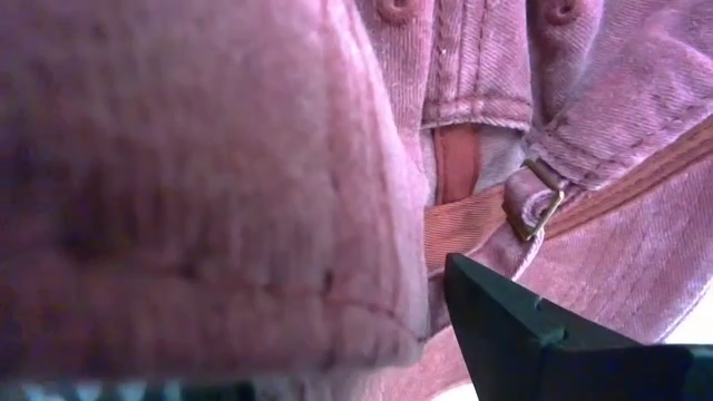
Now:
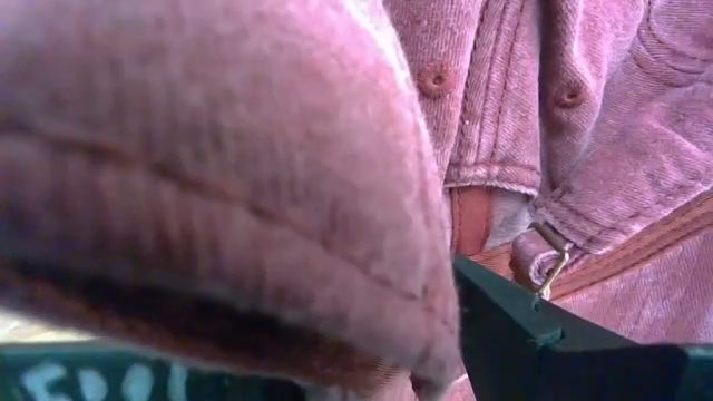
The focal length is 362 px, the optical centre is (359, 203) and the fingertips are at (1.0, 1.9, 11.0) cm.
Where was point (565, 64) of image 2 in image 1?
out of view
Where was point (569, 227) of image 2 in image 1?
[565, 163]
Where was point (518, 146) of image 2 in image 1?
[504, 75]
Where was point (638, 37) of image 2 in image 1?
out of view
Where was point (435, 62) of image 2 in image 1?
out of view
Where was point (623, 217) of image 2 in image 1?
[624, 148]
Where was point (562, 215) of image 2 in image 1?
[557, 150]
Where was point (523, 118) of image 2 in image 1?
[508, 42]
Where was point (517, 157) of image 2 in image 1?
[503, 88]
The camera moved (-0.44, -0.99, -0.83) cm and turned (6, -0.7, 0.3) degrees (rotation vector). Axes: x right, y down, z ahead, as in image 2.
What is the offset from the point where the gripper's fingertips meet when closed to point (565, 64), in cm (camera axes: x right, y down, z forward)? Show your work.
Same point in image 1: out of view, so can't triangulate
Estimated depth ≈ 12.9 cm
Right of the camera = (x - centre x) × depth / focal length = (565 - 359) × 12.9 / 362 = 7.3 cm
Down from the camera = (y - centre y) × depth / focal length = (64 - 203) × 12.9 / 362 = -5.0 cm
From the fingertips = (right, down, depth) - fingertips = (7.3, -5.0, 12.9) - (1.0, 1.9, 11.0) = (6.3, -6.9, 1.9) cm
Between the fingers? no
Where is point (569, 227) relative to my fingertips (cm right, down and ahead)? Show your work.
Same point in image 1: (565, 163)
Lens distortion: small
With the camera's turn undone = (565, 163) rotated by (-6, 0.7, -0.3) degrees = (569, 200)
Parallax in y = 200 - 227 = -27 px
Pixels from centre = 200 - 203 = -3 px
Depth = (focal length × move down - pixels from centre × move ahead) / parallax = (362 × (-0.99) - (-3) × (-0.83)) / (-27) = (-358.38 - 2.49) / (-27) = -360.87 / (-27) = 13.4 cm
Right of the camera = (x - centre x) × depth / focal length = (569 - 359) × 13.4 / 362 = 7.8 cm
Down from the camera = (y - centre y) × depth / focal length = (227 - 203) × 13.4 / 362 = 0.9 cm
From the fingertips = (right, down, depth) - fingertips = (7.8, 0.9, 13.4) - (1.0, 1.9, 11.0) = (6.8, -1.0, 2.4) cm
Between the fingers? no
